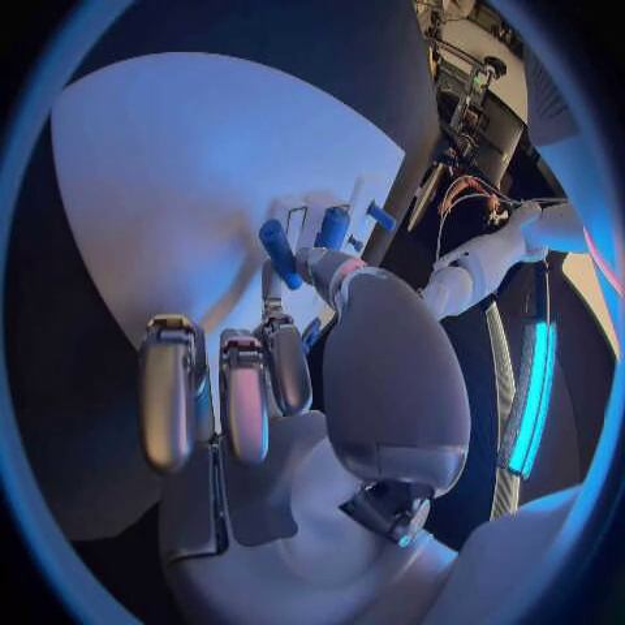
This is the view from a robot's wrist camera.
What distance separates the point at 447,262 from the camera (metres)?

Approximately 0.330 metres.

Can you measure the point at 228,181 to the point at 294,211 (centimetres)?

Around 4.8 centimetres.

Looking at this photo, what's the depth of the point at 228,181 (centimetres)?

7.8 centimetres.

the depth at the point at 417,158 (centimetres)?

The point at 417,158 sits about 31.1 centimetres away.

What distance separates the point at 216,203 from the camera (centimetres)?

I'd estimate 8.1 centimetres.

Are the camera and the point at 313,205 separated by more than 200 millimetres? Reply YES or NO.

NO

